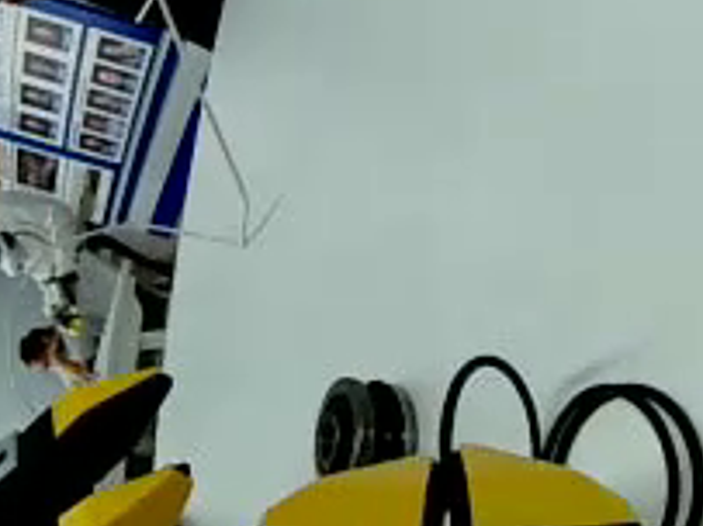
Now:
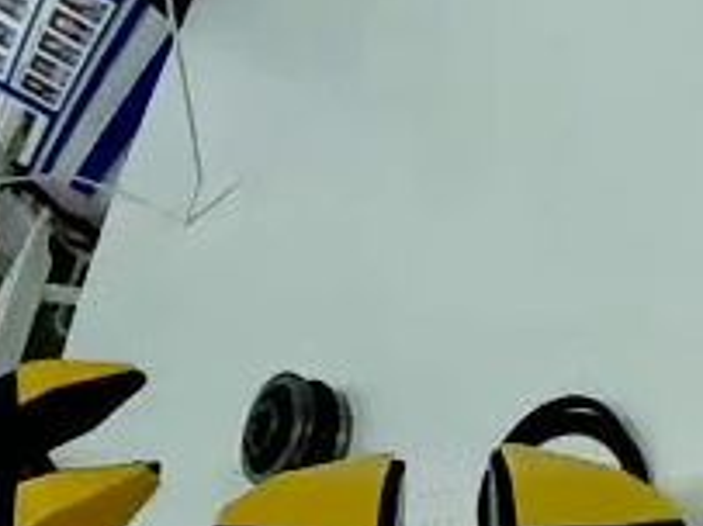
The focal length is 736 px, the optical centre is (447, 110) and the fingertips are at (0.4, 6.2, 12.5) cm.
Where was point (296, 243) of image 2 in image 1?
[339, 245]
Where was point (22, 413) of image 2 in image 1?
[60, 446]
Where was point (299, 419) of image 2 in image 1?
[360, 425]
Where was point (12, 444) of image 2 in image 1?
[58, 481]
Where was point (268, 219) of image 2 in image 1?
[314, 227]
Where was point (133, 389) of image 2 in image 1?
[162, 395]
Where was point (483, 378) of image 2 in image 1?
[530, 364]
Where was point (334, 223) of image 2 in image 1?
[369, 217]
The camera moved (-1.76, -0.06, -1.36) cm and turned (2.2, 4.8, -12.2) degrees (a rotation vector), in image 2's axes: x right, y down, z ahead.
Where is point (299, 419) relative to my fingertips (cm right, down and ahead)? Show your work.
Same point in image 1: (360, 425)
Lens distortion: large, but it has little effect on this depth
Corrected for the turn = (360, 425) rotated by (-2.2, -4.8, 12.2) degrees = (225, 431)
Disparity in x = 225 − 299 = -74 px
Pixels from centre = 225 − 447 = -222 px
Depth = (focal length × move right − pixels from centre × move ahead) / disparity = (736 × (-1.76) − (-222) × (-1.36)) / (-74) = (-1295.36 − 301.92) / (-74) = -1597.28 / (-74) = 21.6 cm
Right of the camera ≈ -4.7 cm
Down from the camera ≈ 9.8 cm
From the fingertips = (right, down, depth) − fingertips = (-4.7, 9.8, 21.6) − (0.4, 6.2, 12.5) = (-5.1, 3.6, 9.1) cm
If I closed now, would that point be between the fingertips? no
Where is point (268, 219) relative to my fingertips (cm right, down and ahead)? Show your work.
Same point in image 1: (314, 227)
Lens distortion: small
Corrected for the turn = (314, 227) rotated by (-2.2, -4.8, 12.2) degrees = (223, 220)
Disparity in x = 223 − 268 = -45 px
Pixels from centre = 223 − 447 = -224 px
Depth = (focal length × move right − pixels from centre × move ahead) / disparity = (736 × (-1.76) − (-224) × (-1.36)) / (-45) = (-1295.36 − 304.64) / (-45) = -1600 / (-45) = 35.6 cm
Right of the camera ≈ -8.9 cm
Down from the camera ≈ 5.5 cm
From the fingertips = (right, down, depth) − fingertips = (-8.9, 5.5, 35.6) − (0.4, 6.2, 12.5) = (-9.3, -0.7, 23.1) cm
If I closed now, would that point be between the fingertips? no
